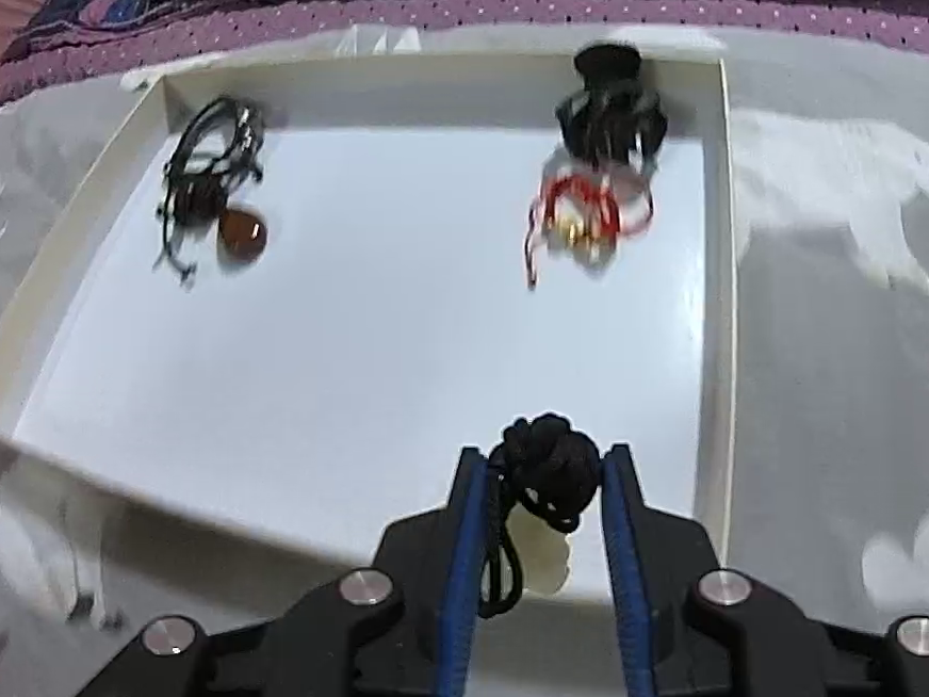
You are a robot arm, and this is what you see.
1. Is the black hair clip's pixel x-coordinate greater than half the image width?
yes
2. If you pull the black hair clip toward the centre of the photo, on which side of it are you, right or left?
left
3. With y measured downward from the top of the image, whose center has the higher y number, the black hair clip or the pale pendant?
the pale pendant
